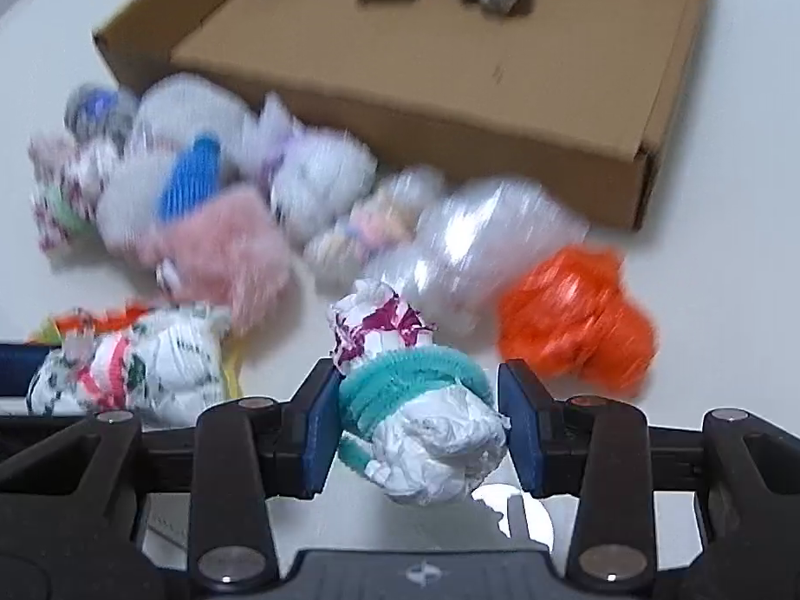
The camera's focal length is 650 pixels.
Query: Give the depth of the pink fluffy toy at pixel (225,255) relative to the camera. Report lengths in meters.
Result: 0.227 m.
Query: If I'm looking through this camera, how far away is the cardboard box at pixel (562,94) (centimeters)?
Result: 31.1 cm.
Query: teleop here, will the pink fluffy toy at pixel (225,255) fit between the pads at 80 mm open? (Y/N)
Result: Y.
